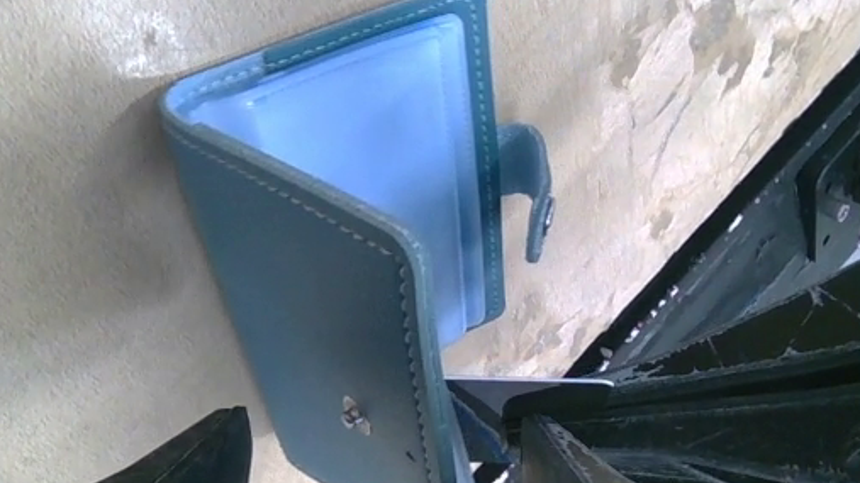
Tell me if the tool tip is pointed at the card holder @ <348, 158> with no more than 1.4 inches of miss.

Yes

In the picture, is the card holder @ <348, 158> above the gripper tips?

Yes

